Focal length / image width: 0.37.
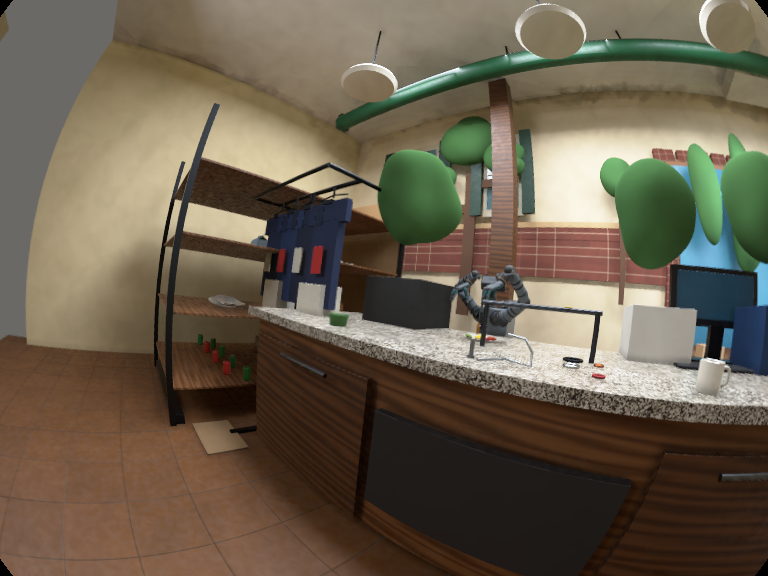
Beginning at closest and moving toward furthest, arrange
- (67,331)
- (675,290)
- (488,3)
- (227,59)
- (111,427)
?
1. (675,290)
2. (111,427)
3. (488,3)
4. (67,331)
5. (227,59)

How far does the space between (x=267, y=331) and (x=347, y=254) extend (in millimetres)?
2429

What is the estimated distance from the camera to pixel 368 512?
3.365 ft

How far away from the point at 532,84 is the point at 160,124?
5074 mm

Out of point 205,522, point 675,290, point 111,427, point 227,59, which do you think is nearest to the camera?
point 205,522

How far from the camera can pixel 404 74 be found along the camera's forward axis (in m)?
3.158

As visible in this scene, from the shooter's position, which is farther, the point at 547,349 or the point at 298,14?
the point at 298,14

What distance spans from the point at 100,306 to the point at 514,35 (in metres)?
5.841

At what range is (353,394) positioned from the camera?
1.095 metres

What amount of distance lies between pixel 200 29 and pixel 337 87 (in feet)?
7.506

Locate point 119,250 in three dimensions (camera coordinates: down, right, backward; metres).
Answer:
(-0.462, -3.262, -2.391)

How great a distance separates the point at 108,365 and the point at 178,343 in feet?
3.096

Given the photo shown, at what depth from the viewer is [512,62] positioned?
7.052 feet

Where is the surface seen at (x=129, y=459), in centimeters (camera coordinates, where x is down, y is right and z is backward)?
(99.2, -147.2, -94.1)

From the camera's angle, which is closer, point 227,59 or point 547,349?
point 547,349

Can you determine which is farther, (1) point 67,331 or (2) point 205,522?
(1) point 67,331

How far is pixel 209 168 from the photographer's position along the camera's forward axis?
174.9 cm

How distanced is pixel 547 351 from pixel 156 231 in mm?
4149

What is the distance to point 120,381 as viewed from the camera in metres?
1.768

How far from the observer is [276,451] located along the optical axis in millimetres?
1495

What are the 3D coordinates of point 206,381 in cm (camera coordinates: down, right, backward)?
(72.6, -137.8, -181.9)

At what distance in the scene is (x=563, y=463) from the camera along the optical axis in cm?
58.9

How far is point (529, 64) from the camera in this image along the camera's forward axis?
207.1 cm
